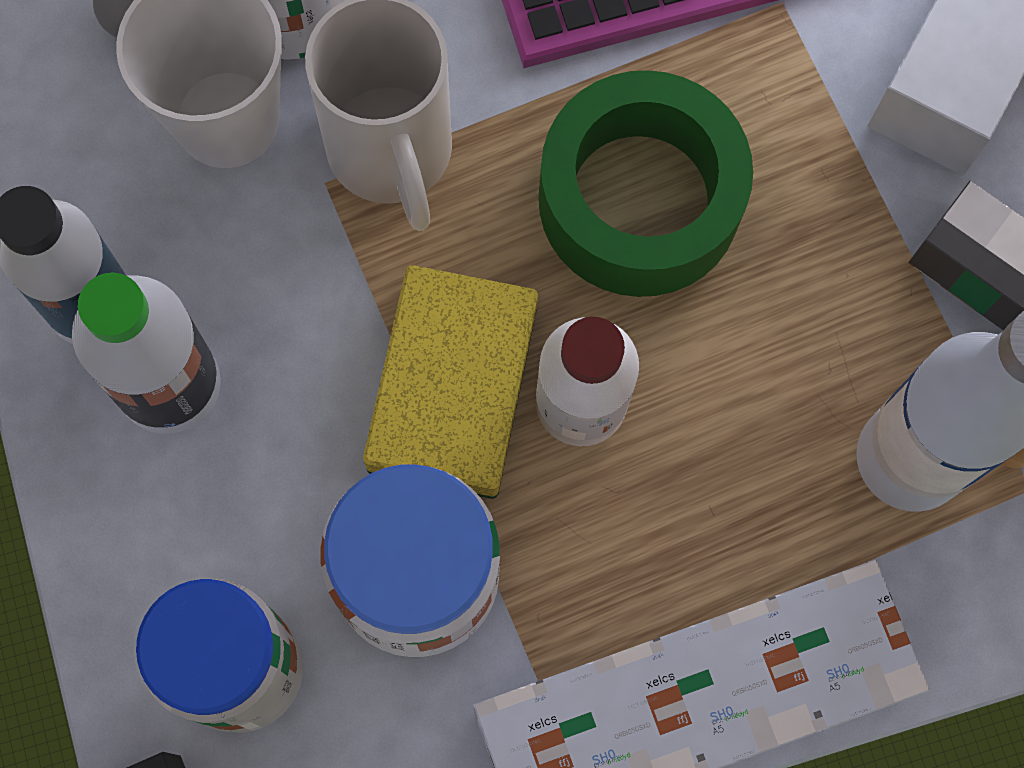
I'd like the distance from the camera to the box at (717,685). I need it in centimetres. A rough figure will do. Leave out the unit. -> 83
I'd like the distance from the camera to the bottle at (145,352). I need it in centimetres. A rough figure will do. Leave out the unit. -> 81
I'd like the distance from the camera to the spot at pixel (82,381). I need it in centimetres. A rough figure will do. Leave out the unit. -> 93
